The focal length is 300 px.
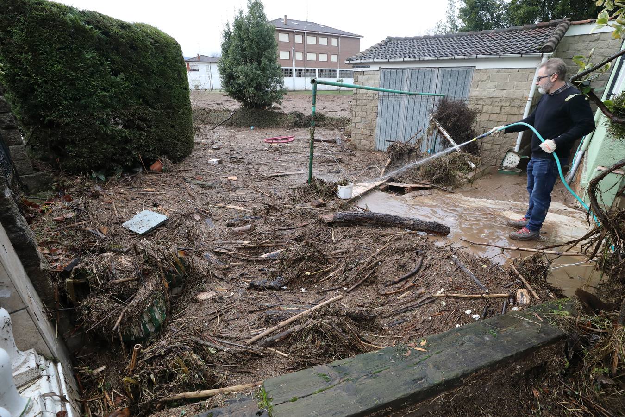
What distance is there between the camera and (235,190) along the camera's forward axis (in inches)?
267

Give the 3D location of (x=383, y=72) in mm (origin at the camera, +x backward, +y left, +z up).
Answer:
(-10258, -2439, 4678)

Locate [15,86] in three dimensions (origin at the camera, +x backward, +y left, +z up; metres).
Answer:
(-4.81, 4.82, 1.98)

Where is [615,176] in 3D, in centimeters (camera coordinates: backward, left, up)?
(-459, -468, 50)

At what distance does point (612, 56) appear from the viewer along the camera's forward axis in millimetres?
1627

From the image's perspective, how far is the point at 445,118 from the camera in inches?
319

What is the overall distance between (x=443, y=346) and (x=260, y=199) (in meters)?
4.76

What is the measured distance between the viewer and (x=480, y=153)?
28.0 feet

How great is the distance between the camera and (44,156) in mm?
5395

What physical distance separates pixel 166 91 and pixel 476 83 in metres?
8.39

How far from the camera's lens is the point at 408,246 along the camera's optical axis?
396 cm

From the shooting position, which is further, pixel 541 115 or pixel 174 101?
pixel 174 101

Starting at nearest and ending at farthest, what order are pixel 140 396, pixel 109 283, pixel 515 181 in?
pixel 140 396, pixel 109 283, pixel 515 181

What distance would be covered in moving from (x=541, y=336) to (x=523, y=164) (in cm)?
817

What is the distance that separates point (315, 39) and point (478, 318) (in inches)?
2037

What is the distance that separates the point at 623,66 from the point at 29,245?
9454 millimetres

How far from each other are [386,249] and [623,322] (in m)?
2.30

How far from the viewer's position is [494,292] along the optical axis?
3006mm

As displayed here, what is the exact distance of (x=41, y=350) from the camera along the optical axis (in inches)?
77.0

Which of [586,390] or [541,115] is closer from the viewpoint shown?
[586,390]

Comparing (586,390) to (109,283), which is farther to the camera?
(109,283)

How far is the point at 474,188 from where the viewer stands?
7039 millimetres

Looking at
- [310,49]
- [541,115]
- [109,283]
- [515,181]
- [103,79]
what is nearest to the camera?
[109,283]
